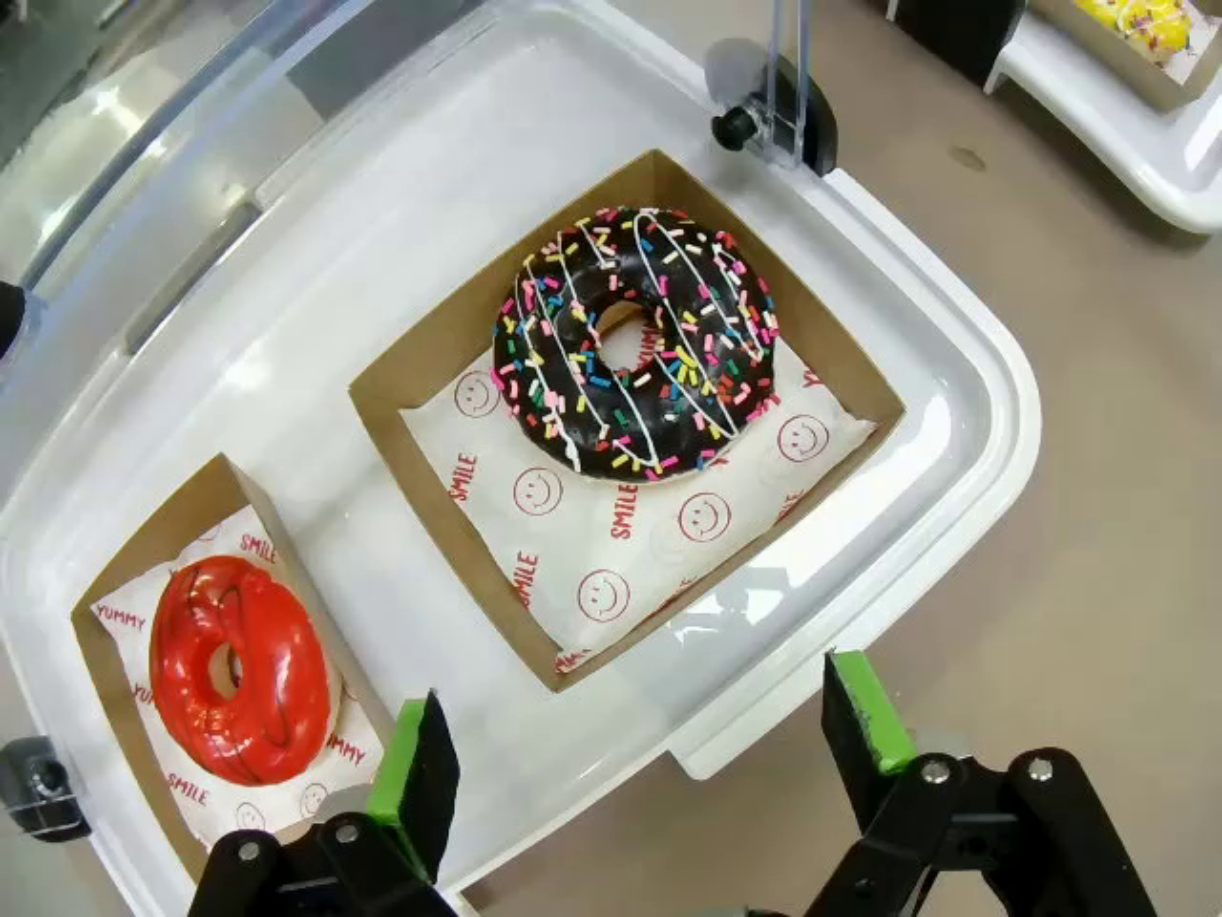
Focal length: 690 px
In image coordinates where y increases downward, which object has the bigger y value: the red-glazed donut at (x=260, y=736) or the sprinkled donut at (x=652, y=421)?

The red-glazed donut.

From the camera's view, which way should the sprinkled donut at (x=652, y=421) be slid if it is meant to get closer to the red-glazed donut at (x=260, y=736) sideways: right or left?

Left.

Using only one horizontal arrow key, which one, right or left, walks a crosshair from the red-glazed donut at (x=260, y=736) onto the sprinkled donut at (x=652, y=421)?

Right.

